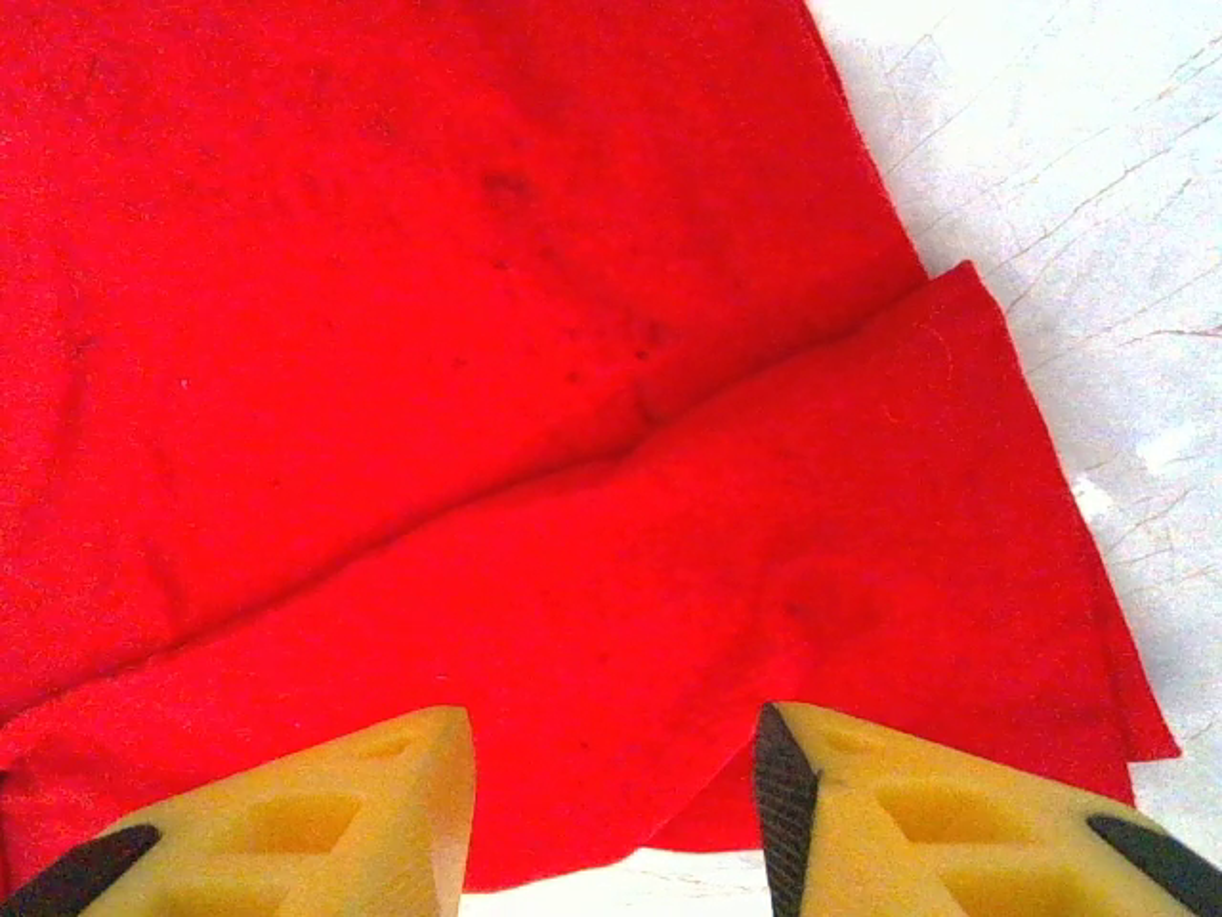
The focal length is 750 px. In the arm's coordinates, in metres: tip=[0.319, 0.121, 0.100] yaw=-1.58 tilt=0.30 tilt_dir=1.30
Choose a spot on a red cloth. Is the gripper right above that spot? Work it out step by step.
Red cloth: pixel (363, 266)
Spot straight below the gripper: (720, 481)
Offset right in the image: about -0.085 m
Offset up in the image: about 0.045 m
Image right, in the arm's axes = (cos(yaw), sin(yaw)) = (cos(-1.58), sin(-1.58)) = (-0.009, -1.000)
Image up, in the arm's axes = (-sin(yaw), cos(yaw)) = (1.000, -0.009)
Move = offset right * image right + offset up * image up = -0.085 * (-0.009, -1.000) + 0.045 * (1.000, -0.009) = (0.046, 0.085) m
New position = tip + move = (0.319, 0.121) + (0.046, 0.085) = (0.365, 0.206) m
Distance to move = sqrt(0.046^2 + 0.085^2) = 0.097 m
Lined up (within 0.02 m)? 0.097 >= 0.02, so no
